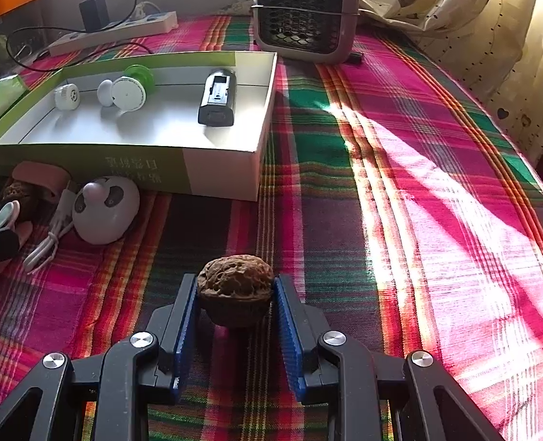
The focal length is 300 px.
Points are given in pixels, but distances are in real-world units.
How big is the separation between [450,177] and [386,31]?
1.419ft

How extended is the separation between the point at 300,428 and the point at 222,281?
0.223 ft

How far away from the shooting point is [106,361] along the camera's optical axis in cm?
6.4

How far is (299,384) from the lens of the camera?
0.07m

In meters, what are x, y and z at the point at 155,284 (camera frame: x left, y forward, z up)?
(0.055, 0.132, -0.031)

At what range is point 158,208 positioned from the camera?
162 mm

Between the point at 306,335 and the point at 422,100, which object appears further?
the point at 422,100

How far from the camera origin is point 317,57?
287mm

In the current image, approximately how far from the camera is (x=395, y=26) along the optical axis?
0.40 metres

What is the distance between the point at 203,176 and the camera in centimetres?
15.6

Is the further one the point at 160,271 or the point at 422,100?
the point at 422,100

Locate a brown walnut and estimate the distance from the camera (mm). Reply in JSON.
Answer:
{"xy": [234, 287], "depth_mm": 106}

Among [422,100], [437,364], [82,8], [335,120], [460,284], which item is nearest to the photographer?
[437,364]

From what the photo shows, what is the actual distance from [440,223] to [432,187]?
3.2cm

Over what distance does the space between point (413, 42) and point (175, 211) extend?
1.770 ft

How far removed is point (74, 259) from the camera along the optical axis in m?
0.14

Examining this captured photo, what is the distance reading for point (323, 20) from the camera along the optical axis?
25.3cm

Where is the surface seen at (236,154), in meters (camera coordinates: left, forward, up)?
(0.017, 0.143, 0.032)
